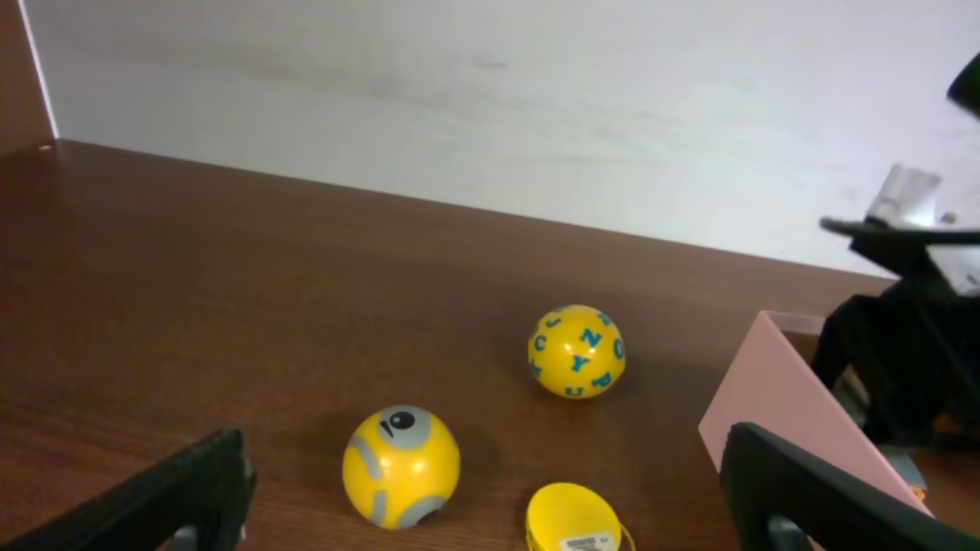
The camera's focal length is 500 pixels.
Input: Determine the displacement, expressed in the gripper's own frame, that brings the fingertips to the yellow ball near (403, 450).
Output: 4.0 centimetres left; 10.0 centimetres down; 9.8 centimetres forward.
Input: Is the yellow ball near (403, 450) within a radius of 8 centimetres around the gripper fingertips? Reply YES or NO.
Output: NO.
